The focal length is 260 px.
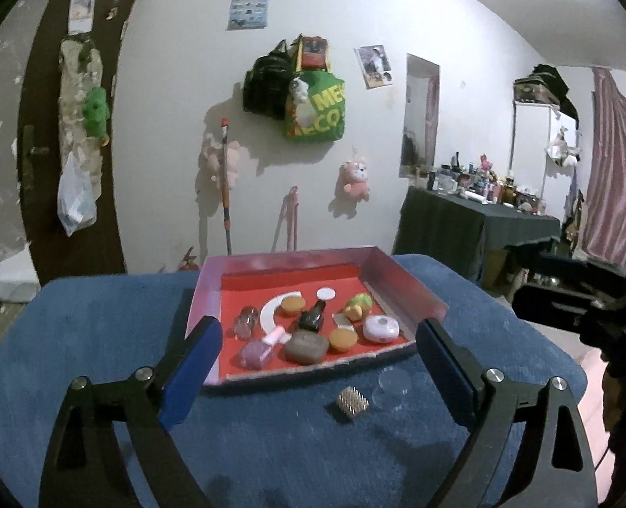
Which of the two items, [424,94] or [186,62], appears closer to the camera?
[186,62]

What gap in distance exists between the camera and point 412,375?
0.28 m

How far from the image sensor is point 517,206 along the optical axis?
57.07 inches

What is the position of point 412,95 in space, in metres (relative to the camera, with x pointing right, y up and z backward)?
(0.647, 1.033, -1.375)

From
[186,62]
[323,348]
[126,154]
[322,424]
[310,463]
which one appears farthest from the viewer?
[126,154]

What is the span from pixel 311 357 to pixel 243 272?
0.675 ft

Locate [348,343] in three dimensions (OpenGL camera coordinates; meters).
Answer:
(0.044, -0.114, -0.316)

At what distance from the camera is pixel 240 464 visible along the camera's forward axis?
0.554ft

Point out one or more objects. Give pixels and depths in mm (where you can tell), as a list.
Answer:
- lilac nail polish bottle (259, 352): 284 mm
- blue-covered table (88, 337)
- pink tray (202, 299): 336 mm
- brown case (306, 347): 301 mm
- green toy (358, 307): 366 mm
- dark table (467, 228): 1150 mm

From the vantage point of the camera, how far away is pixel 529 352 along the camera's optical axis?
282mm

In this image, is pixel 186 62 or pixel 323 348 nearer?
pixel 323 348

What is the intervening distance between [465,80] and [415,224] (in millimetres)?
1262

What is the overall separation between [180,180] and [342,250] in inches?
45.29

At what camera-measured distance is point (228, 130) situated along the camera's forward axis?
120.5cm

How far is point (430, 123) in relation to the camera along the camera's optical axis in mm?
1485

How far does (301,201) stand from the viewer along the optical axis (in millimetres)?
1477

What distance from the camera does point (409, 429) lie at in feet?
0.69

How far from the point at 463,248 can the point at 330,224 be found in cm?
79.4
